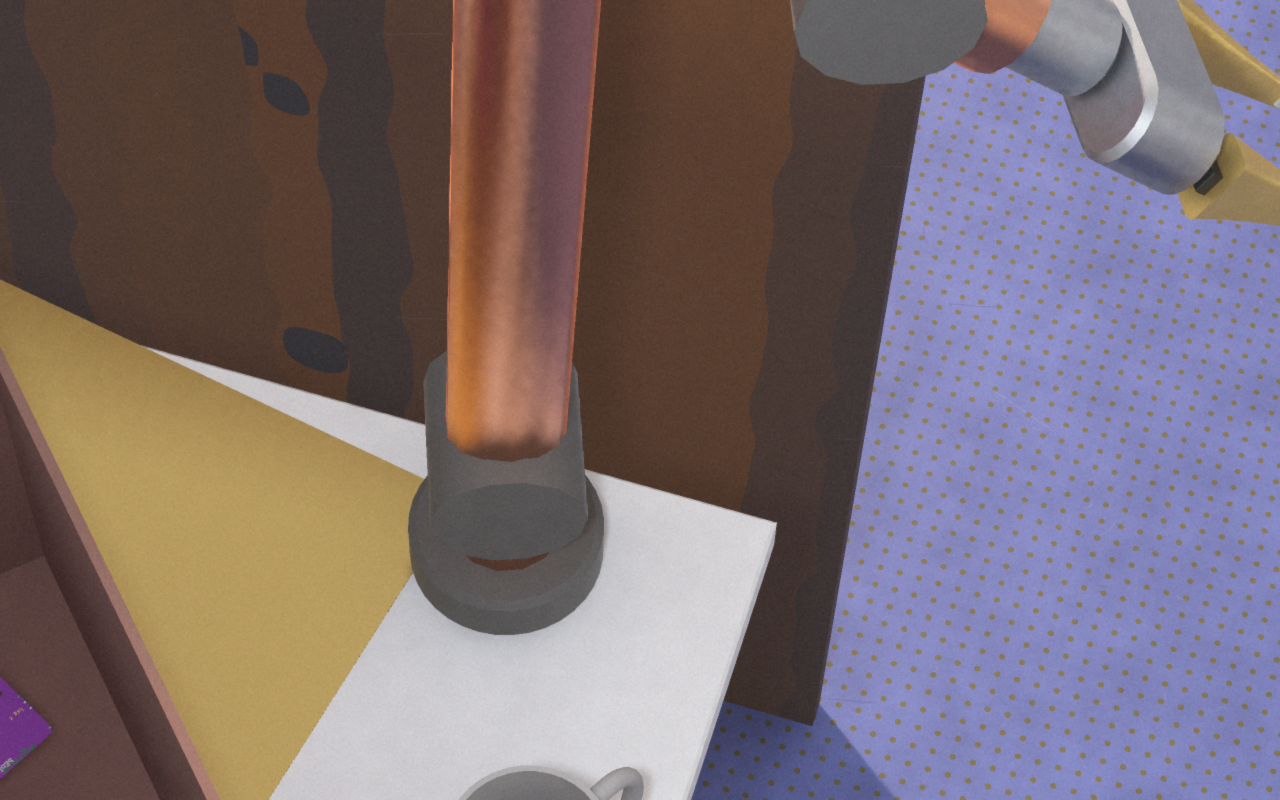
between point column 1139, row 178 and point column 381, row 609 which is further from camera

point column 381, row 609

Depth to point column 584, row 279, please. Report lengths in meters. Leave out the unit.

1.99

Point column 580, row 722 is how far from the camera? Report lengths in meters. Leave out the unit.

1.64

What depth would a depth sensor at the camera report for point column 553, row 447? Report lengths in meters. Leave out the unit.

1.56

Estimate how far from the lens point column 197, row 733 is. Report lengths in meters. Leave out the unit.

1.63

